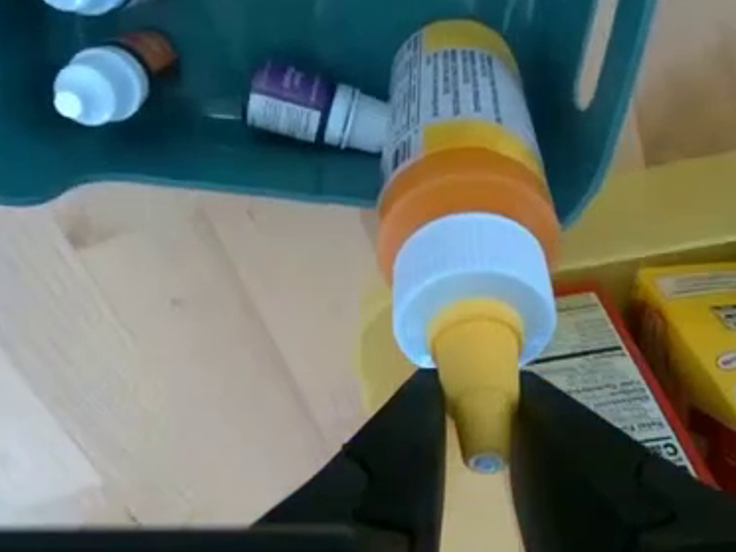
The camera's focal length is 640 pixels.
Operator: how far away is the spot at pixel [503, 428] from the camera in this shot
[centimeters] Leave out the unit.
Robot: 9
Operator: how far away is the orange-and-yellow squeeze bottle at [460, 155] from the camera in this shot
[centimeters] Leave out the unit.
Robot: 11
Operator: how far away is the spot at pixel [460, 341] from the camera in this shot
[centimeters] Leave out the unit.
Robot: 10
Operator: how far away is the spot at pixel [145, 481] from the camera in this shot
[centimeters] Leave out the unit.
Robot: 27
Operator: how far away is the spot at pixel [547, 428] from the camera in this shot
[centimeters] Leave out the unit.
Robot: 8
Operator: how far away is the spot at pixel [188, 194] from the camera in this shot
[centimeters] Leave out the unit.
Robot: 21
